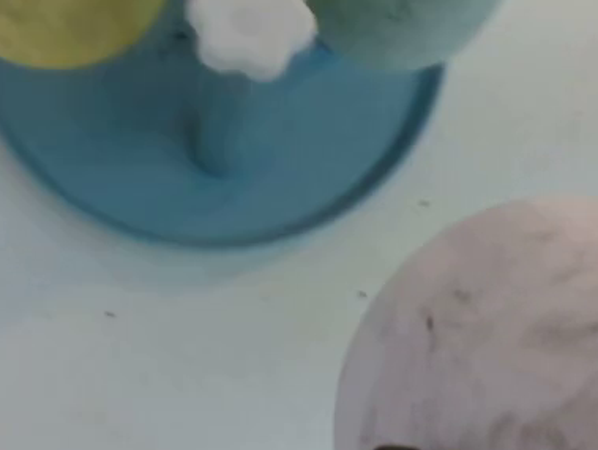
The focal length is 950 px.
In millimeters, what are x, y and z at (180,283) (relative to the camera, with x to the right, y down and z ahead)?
(-46, 23, 375)

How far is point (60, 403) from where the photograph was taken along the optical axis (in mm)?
359

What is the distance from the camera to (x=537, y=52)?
1.373ft

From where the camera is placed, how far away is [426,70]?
15.84 inches

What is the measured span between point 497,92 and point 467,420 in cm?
31.9

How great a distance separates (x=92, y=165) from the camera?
37.2 centimetres

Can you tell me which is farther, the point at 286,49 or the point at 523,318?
the point at 286,49

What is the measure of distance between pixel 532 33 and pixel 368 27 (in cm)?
13.4

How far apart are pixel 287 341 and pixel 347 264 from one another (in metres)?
0.040

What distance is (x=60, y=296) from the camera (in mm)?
367

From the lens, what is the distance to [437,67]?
0.401 meters

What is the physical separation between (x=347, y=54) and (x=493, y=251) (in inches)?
8.31

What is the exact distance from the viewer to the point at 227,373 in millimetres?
371

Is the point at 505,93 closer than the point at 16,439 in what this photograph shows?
No

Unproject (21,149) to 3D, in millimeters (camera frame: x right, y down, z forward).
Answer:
(-105, -28, 370)

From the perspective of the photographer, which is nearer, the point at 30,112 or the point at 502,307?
the point at 502,307

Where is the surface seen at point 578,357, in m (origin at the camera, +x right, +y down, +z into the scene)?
(0.030, 0.014, 0.102)

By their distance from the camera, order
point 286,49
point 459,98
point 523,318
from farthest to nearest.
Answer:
point 459,98
point 286,49
point 523,318

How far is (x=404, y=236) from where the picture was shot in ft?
1.289

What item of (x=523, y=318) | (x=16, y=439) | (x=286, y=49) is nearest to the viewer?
(x=523, y=318)

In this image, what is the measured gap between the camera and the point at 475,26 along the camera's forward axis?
31.9 cm

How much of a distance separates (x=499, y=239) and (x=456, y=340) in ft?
0.069

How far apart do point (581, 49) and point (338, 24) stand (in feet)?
0.496
